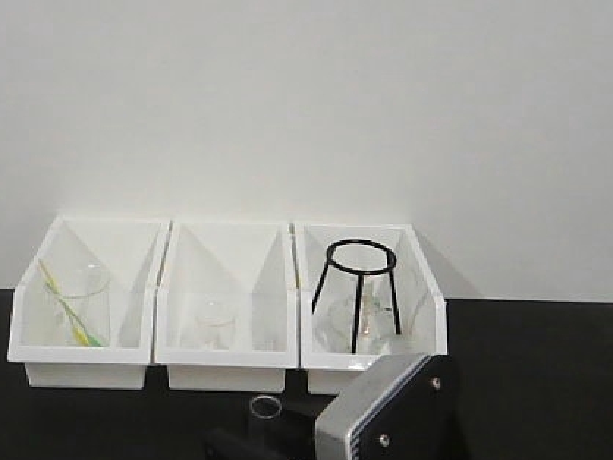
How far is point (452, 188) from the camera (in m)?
0.93
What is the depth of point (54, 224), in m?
0.96
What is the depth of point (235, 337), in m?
0.90
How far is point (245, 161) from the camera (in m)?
0.92
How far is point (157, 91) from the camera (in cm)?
89.4
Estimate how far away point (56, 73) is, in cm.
88.6
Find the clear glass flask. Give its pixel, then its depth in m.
(373, 336), 0.882 m
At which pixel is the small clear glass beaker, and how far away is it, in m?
(216, 320), 0.927 m
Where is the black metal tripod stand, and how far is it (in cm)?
(379, 268), 95.1 cm
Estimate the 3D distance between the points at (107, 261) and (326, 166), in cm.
31.7
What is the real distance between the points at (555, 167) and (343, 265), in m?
0.29
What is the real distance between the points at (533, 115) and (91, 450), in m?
0.65
